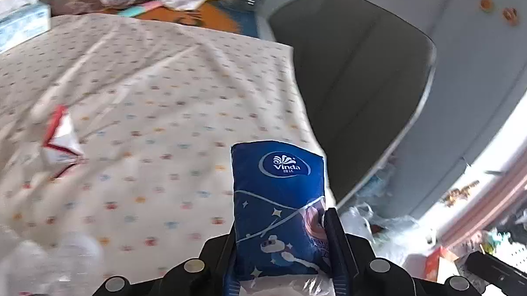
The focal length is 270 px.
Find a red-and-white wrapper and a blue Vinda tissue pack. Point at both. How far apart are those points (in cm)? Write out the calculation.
Red-and-white wrapper: pixel (62, 153), depth ~ 18.4 cm
Blue Vinda tissue pack: pixel (279, 179), depth ~ 10.4 cm
Gap across the image ~ 20.1 cm
Depth gap = 18.4 - 10.4 = 8.0 cm
Total distance = sqrt(gap across the image**2 + depth gap**2) = sqrt(20.1**2 + 8.0**2) = 21.6 cm
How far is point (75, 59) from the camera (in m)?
0.290
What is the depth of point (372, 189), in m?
1.024
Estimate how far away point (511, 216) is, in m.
1.395
